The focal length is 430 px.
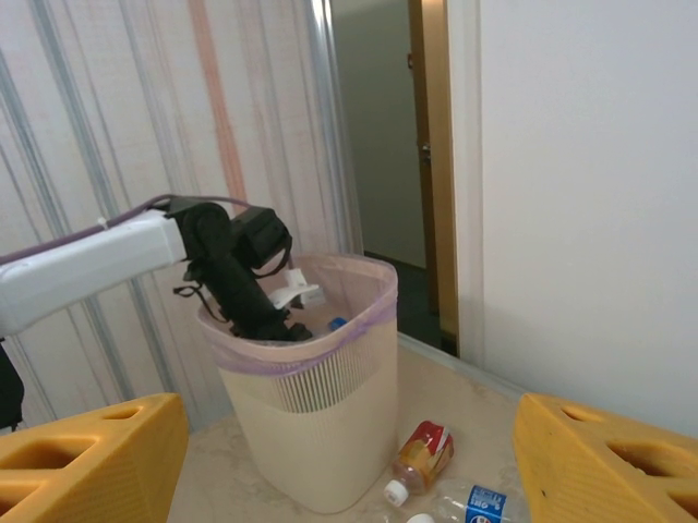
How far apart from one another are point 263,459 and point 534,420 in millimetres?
638

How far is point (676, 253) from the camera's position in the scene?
58.4 cm

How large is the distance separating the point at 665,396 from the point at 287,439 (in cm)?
58.1

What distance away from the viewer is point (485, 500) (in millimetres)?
539

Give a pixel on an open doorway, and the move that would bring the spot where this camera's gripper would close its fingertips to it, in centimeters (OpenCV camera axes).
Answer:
(382, 163), offset (24.1, -67.5, 280.9)

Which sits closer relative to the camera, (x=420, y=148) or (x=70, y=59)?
(x=70, y=59)

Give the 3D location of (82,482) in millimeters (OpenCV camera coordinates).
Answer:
(-37, 32, 60)

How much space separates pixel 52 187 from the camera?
638 mm

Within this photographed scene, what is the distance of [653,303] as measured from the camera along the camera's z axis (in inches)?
24.71

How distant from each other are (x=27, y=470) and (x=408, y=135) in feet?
8.898

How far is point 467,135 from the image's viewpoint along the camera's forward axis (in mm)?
782

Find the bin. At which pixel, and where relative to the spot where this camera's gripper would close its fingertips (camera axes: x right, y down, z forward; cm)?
[317,426], offset (-3.6, 17.7, 44.4)

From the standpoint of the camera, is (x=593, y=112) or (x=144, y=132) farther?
(x=144, y=132)

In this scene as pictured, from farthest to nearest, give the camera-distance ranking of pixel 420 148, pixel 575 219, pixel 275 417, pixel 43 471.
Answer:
pixel 420 148 → pixel 575 219 → pixel 275 417 → pixel 43 471

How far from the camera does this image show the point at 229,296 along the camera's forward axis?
514 millimetres

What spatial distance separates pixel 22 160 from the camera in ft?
1.995

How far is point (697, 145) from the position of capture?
0.528m

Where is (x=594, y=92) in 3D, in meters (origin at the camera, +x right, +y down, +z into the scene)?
(0.347, -0.233, 0.595)

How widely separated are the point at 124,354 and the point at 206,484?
0.872 feet
